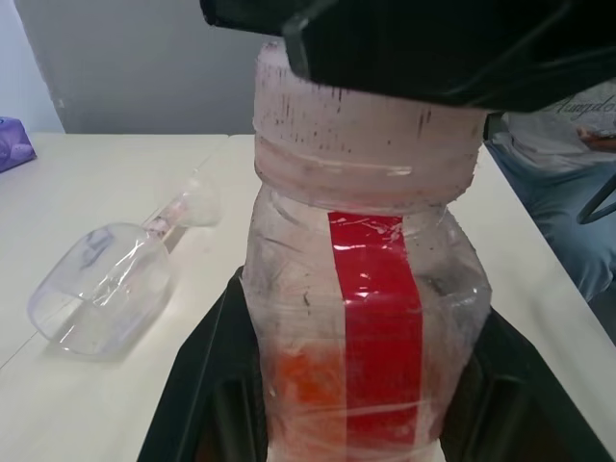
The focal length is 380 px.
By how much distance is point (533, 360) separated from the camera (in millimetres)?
61

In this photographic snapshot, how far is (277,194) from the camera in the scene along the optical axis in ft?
0.203

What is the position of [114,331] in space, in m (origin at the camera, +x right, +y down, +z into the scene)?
(-0.122, 0.061, 0.235)

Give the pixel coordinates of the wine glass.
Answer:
(101,288)

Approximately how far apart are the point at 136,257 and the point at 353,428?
0.238 meters

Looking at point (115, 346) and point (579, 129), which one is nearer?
point (115, 346)

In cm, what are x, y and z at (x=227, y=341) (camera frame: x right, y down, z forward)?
(-1.3, 1.8, 6.2)

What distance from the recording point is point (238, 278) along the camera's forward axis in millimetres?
76

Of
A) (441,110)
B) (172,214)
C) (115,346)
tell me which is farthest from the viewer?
(172,214)

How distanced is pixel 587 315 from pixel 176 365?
285 mm

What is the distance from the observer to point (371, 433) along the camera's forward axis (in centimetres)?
6.2

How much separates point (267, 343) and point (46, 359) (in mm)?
259

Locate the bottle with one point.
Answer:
[362, 318]

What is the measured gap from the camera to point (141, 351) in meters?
0.250

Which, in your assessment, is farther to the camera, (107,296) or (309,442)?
(107,296)

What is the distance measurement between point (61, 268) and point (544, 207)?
0.984 metres

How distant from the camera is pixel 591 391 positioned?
0.208 metres

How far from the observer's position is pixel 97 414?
0.701ft

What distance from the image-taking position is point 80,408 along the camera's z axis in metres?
0.218
